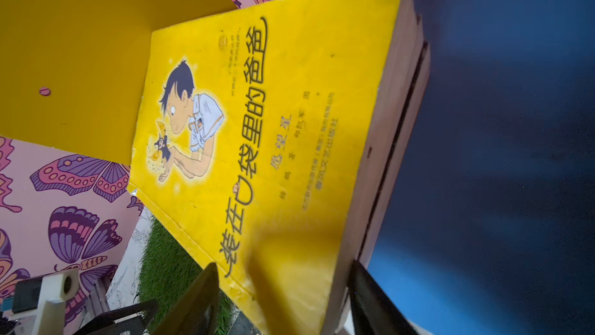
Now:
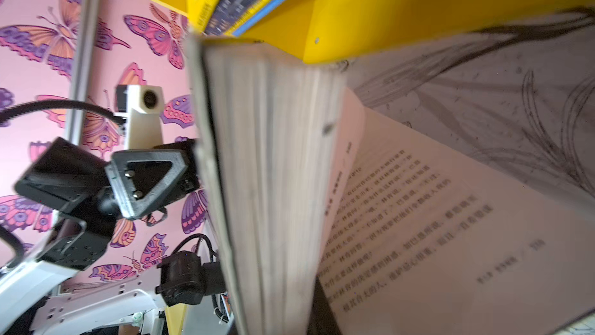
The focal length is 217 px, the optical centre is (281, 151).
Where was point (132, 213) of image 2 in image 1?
out of view
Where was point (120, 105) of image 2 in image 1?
moved
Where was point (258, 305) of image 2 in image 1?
moved
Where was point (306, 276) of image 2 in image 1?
moved
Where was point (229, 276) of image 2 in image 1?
moved
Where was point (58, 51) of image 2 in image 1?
out of view
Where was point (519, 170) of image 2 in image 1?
out of view
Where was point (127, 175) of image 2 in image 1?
out of view
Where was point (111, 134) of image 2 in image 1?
out of view
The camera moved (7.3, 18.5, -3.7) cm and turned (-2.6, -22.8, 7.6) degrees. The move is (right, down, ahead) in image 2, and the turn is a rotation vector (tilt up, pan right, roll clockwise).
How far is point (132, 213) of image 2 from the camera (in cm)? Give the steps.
Match in image 1: out of view, so can't triangulate
Depth by eye ≈ 21.3 cm
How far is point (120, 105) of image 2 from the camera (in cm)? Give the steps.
Match in image 1: it moved, so can't triangulate
Depth by eye ≈ 25.4 cm
